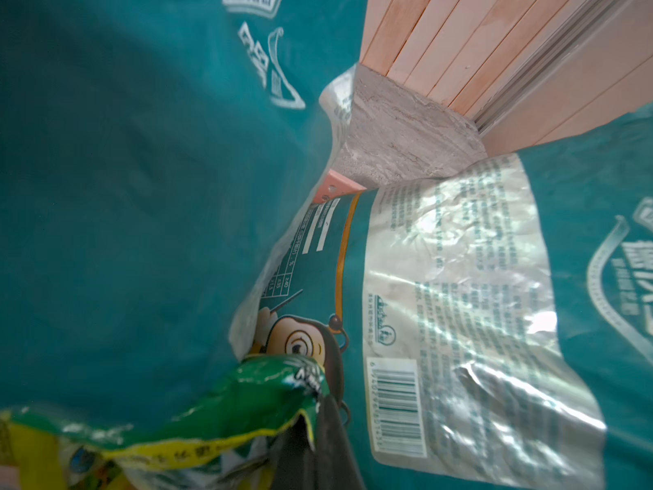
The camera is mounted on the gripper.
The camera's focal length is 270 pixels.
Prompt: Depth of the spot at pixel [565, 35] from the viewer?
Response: 56.0 centimetres

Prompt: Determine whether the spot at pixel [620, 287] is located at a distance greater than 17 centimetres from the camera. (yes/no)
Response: no

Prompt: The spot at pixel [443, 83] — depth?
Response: 64.7 centimetres

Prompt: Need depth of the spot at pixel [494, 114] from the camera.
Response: 67.8 centimetres

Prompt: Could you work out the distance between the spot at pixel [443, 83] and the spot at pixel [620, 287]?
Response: 66.3 centimetres

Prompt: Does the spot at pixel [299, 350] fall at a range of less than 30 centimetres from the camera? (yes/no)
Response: yes

